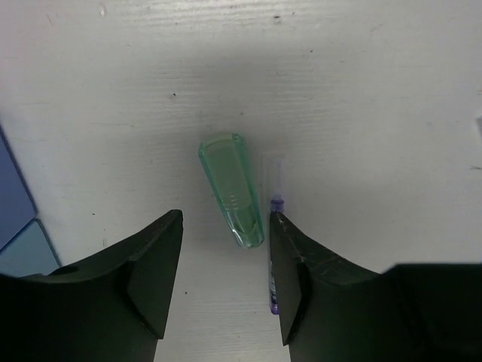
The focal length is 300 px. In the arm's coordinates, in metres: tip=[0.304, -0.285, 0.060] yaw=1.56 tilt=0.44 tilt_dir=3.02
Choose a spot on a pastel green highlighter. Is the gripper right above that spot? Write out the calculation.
Pastel green highlighter: at (223, 154)
Where the gripper would land: (224, 185)
Error right in the image ≈ 0.000 m
Error up in the image ≈ 0.020 m
Image right, in the arm's axes = (cos(yaw), sin(yaw)) = (cos(1.56), sin(1.56)) = (0.011, 1.000)
Image up, in the arm's axes = (-sin(yaw), cos(yaw)) = (-1.000, 0.011)
Move = error right × image right + error up × image up = 0.000 × (0.011, 1.000) + 0.020 × (-1.000, 0.011) = (-0.020, 0.000) m
Goal = tip + move = (0.304, -0.285) + (-0.020, 0.000) = (0.284, -0.285) m
Distance to move = √((-0.020)² + 0.000²) = 0.02000 m
Lined up (within 0.02 m)? 0.02000 ≥ 0.02, so no
